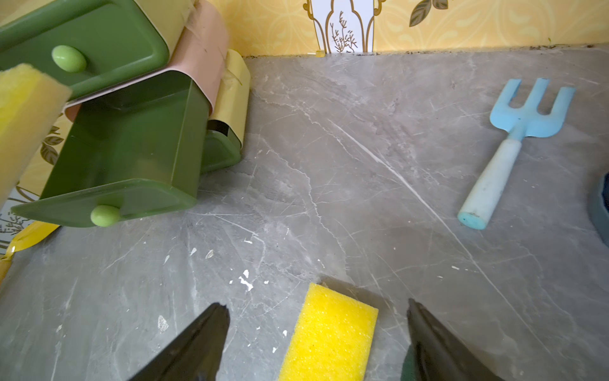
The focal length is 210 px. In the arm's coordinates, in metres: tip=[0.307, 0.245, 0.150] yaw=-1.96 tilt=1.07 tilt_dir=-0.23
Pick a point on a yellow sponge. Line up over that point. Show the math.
Yellow sponge: at (328, 351)
Spot straight below the gripper: (348, 330)
Error right in the picture ≈ -0.019 m
Error up in the picture ≈ -0.015 m
Picture right, in the arm's axes = (cos(yaw), sin(yaw)) = (cos(-1.96), sin(-1.96)) = (-0.379, -0.925)
Picture up, in the arm's axes = (-sin(yaw), cos(yaw)) = (0.925, -0.379)
Move = error right × picture right + error up × picture up = -0.019 × (-0.379, -0.925) + (-0.015) × (0.925, -0.379) = (-0.007, 0.023) m
Goal = tip + move = (0.307, 0.245) + (-0.007, 0.023) = (0.300, 0.268) m
Distance to move = √((-0.007)² + 0.023²) = 0.024 m
Lined up to begin with (within 0.02 m)? 0.024 ≥ 0.02, so no
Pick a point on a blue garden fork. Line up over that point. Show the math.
Blue garden fork: at (523, 122)
Spot straight below the gripper: (348, 330)
Error right in the picture ≈ 0.213 m
Error up in the picture ≈ 0.186 m
Picture right, in the arm's axes = (cos(yaw), sin(yaw)) = (cos(-1.96), sin(-1.96)) = (-0.379, -0.925)
Picture up, in the arm's axes = (-sin(yaw), cos(yaw)) = (0.925, -0.379)
Move = error right × picture right + error up × picture up = 0.213 × (-0.379, -0.925) + 0.186 × (0.925, -0.379) = (0.091, -0.268) m
Goal = tip + move = (0.307, 0.245) + (0.091, -0.268) = (0.398, -0.023) m
Distance to move = √(0.091² + (-0.268)²) = 0.283 m
Lined up to begin with (within 0.02 m)? 0.283 ≥ 0.02, so no
